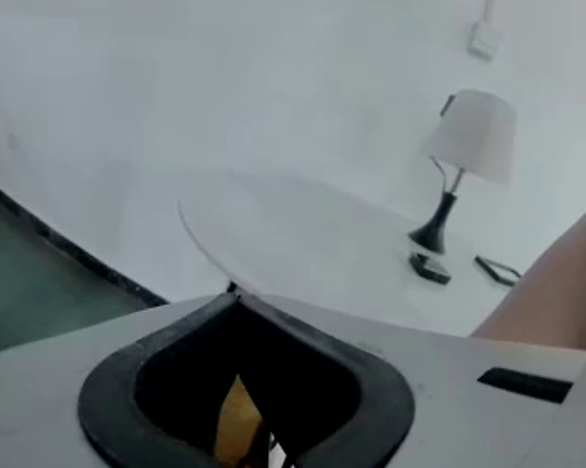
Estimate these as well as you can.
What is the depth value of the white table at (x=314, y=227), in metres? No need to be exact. 0.52 m
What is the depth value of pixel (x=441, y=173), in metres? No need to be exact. 0.80 m
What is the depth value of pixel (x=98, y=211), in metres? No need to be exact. 0.94 m
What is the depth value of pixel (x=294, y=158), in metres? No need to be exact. 0.81 m
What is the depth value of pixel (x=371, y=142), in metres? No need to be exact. 0.78 m
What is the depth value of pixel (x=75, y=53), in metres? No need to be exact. 0.69 m
